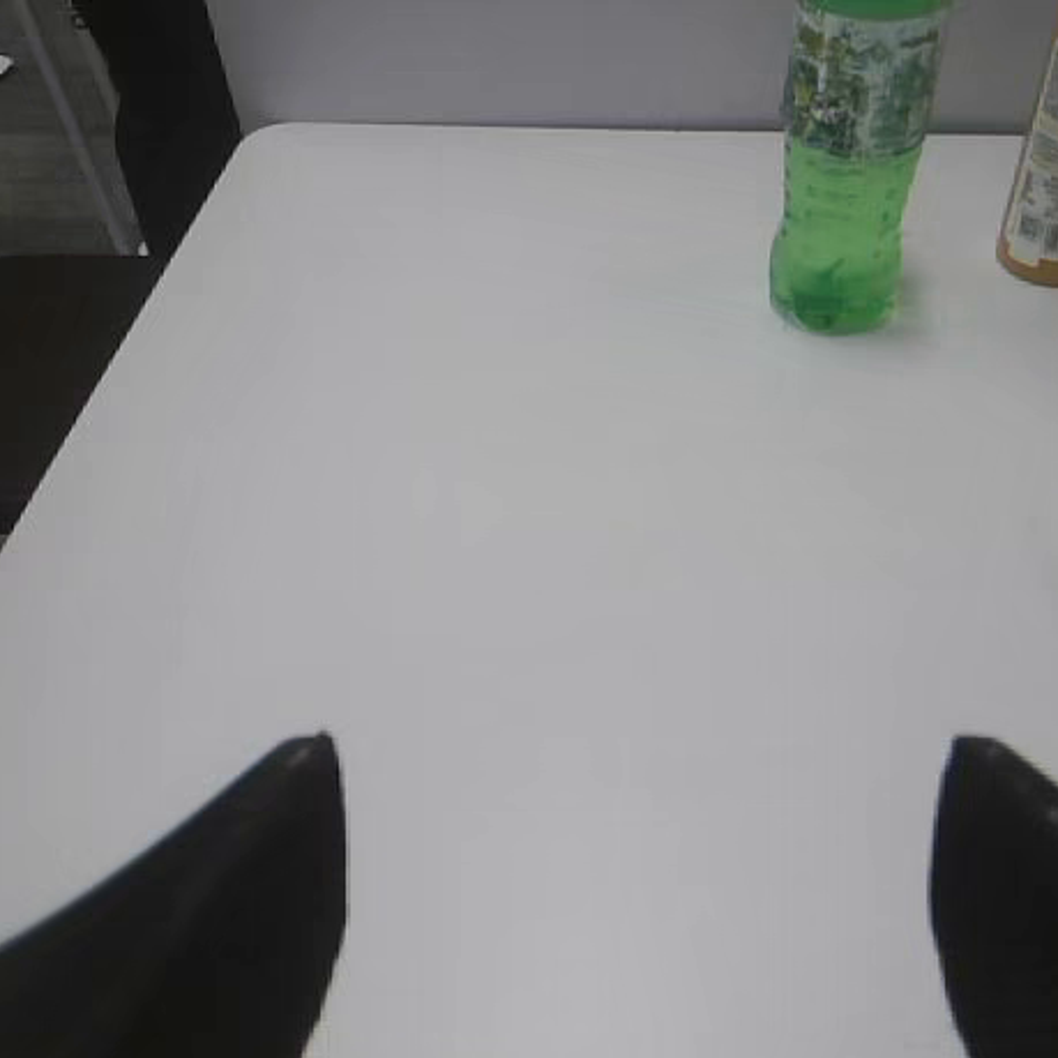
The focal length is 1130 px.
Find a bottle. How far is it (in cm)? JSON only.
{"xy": [867, 56], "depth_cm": 45.7}
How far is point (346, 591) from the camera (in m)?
0.441
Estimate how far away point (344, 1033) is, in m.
0.327
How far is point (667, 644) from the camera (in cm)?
41.9
